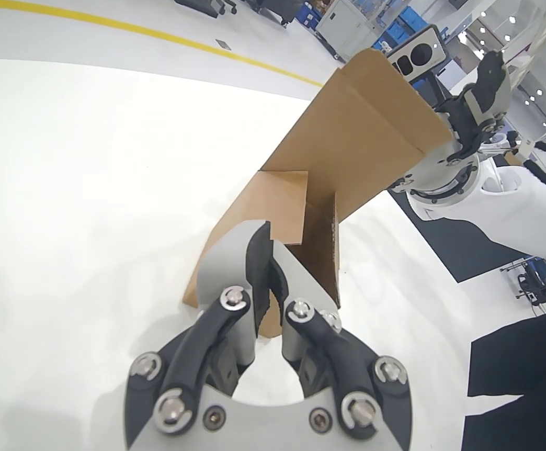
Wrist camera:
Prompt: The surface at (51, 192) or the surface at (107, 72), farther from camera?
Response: surface at (107, 72)

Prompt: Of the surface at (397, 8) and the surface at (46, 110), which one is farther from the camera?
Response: surface at (397, 8)

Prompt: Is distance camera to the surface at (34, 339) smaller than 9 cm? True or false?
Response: false

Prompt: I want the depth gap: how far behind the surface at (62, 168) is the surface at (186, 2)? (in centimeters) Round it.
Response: 210

